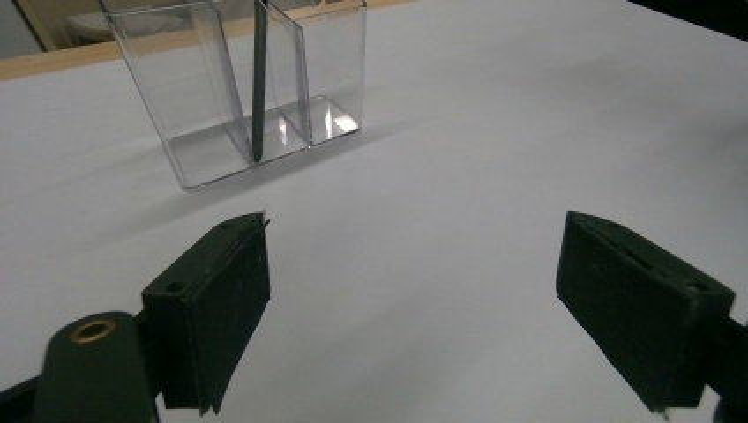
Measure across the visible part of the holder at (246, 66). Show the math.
True span ≈ 12.7 cm
Edge pixels: (142, 94), (362, 94)
Apparent span = 362 - 142 = 220 px
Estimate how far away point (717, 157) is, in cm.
27.7
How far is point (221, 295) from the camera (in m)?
0.07
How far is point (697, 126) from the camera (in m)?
0.31
